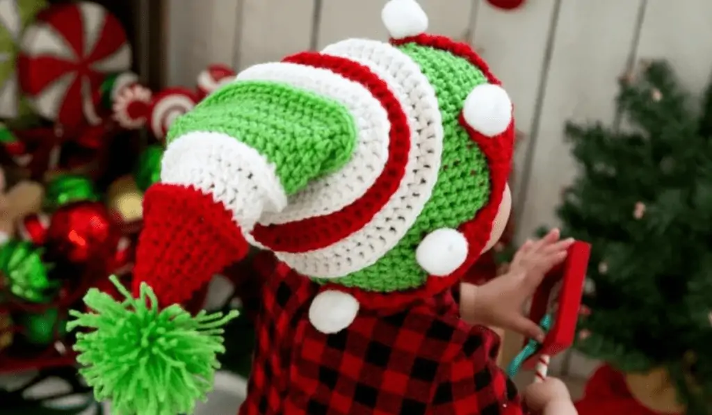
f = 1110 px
(1) Which lies at a shorter distance from the camera: the gold ornament at (125, 199) or the white yarn pom pom at (487, 110)?
a) the gold ornament
b) the white yarn pom pom
Solution: b
(2) Quick one: depth of the red and white swirl lollipop at (170, 109)?
a) 59.6 centimeters
b) 185.1 centimeters
c) 86.9 centimeters
d) 126.8 centimeters
Solution: d
(3) What's farther from the viewpoint: the red ornament ball at (82, 233) or point (361, 74)?
a) point (361, 74)
b) the red ornament ball at (82, 233)
Solution: b
(4) Is point (632, 202) further back in the scene than point (458, 122)?
a) Yes
b) No
Solution: a
